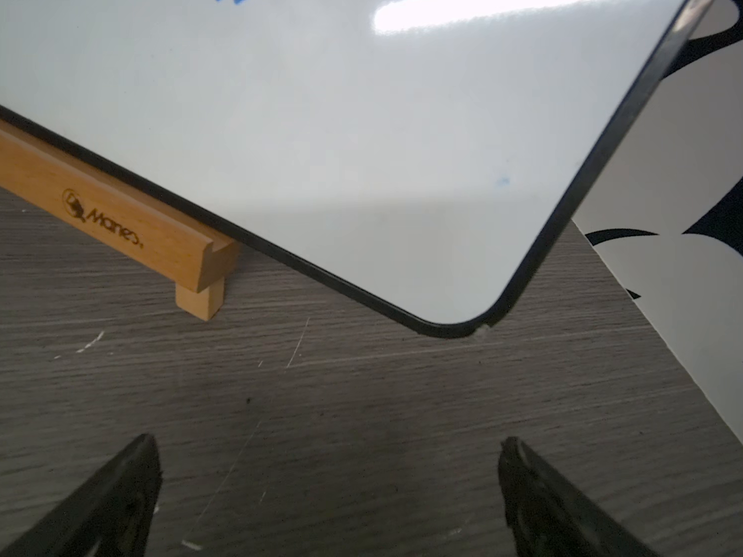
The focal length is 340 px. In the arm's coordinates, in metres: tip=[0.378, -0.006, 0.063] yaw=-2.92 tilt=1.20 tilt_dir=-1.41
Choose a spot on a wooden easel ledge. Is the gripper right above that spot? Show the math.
Wooden easel ledge: pixel (34, 166)
Spot straight below the gripper: (323, 489)
Error right in the picture ≈ -0.132 m
Error up in the picture ≈ 0.094 m
Picture right, in the arm's axes = (cos(yaw), sin(yaw)) = (cos(-2.92), sin(-2.92)) = (-0.976, -0.220)
Picture up, in the arm's axes = (-sin(yaw), cos(yaw)) = (0.220, -0.976)
Move = error right · picture right + error up · picture up = -0.132 · (-0.976, -0.220) + 0.094 · (0.220, -0.976) = (0.150, -0.063) m
Target = tip + move = (0.378, -0.006) + (0.150, -0.063) = (0.528, -0.069) m
Length of the move = √(0.150² + (-0.063)²) = 0.163 m
Lined up (within 0.02 m)? 0.163 ≥ 0.02, so no
